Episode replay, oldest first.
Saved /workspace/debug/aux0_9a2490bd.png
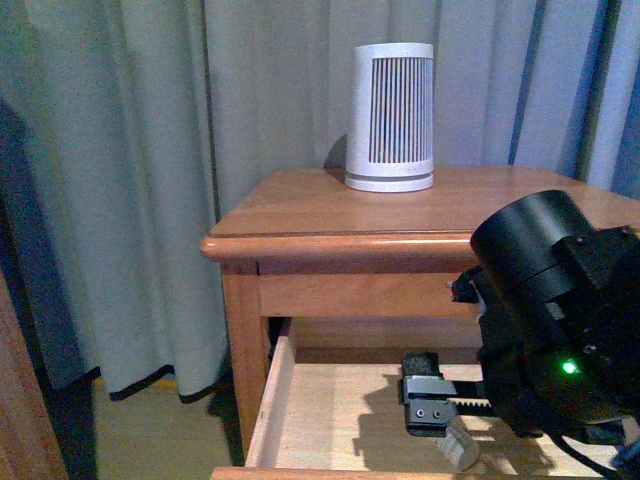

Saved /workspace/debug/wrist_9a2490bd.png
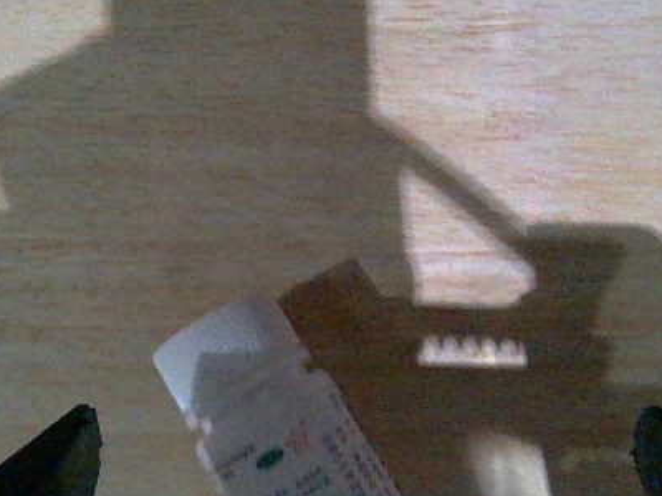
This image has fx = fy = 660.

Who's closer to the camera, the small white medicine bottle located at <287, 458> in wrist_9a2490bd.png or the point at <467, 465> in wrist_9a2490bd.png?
The small white medicine bottle located at <287, 458> in wrist_9a2490bd.png.

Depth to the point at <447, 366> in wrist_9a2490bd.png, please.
Approximately 5.3 inches.

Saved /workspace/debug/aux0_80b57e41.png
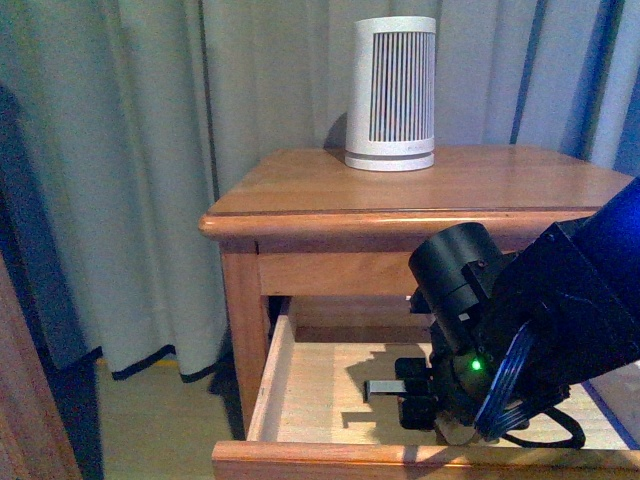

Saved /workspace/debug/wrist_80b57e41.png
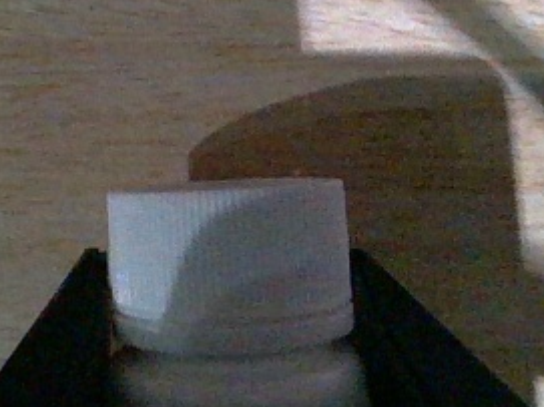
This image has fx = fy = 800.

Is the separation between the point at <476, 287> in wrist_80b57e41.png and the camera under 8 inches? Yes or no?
Yes.

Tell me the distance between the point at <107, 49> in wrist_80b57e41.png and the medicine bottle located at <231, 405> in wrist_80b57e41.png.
Approximately 1.9 inches.

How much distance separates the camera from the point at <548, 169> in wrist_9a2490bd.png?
Approximately 5.6 inches.

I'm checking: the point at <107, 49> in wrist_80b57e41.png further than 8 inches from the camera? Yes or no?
No.

